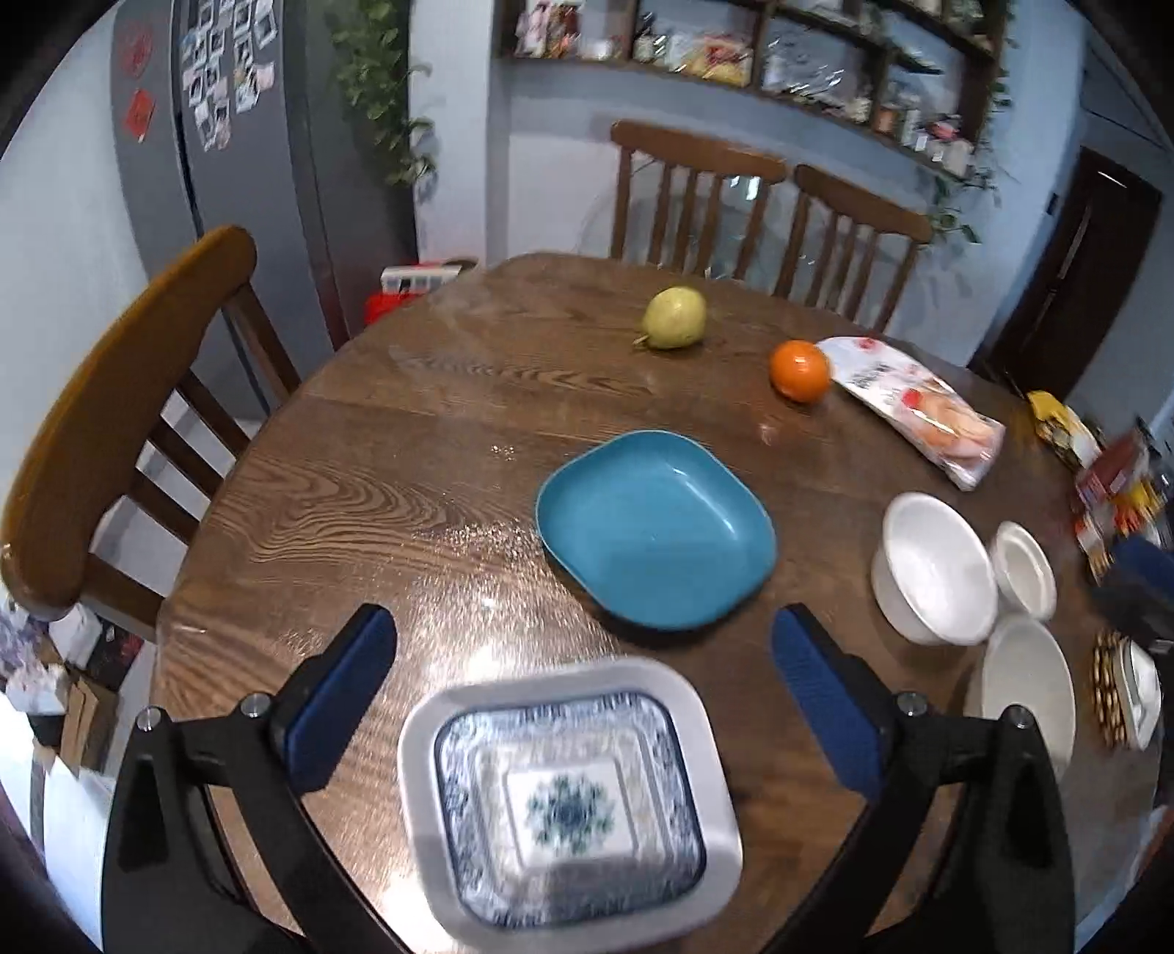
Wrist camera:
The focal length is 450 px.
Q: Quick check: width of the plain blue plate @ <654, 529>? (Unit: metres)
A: about 0.13 m
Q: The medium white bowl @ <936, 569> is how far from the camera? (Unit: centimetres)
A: about 28 cm
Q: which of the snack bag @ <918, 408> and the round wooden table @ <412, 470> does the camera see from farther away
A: the snack bag
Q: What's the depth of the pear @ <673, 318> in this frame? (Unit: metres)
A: about 0.40 m
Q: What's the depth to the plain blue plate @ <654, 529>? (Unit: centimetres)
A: about 28 cm
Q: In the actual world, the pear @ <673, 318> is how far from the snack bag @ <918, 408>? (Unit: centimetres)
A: about 27 cm
